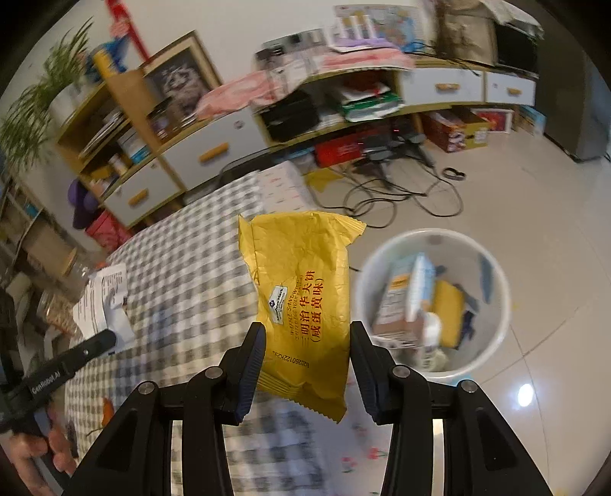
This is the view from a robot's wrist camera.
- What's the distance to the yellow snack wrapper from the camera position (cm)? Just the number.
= 12.2
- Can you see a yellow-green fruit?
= no
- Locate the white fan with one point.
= white fan not found
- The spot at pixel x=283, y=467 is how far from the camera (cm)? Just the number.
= 16.0
